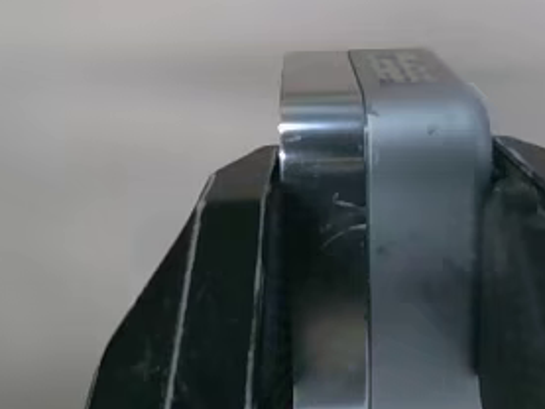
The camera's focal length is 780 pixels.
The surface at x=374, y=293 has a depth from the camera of 9 centimetres.
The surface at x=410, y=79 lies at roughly 9 centimetres from the camera.
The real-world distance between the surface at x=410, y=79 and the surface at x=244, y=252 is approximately 3 centimetres.
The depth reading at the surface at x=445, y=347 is 9 centimetres.
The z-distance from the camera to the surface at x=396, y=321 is 9 centimetres.
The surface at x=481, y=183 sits 8 centimetres from the camera.
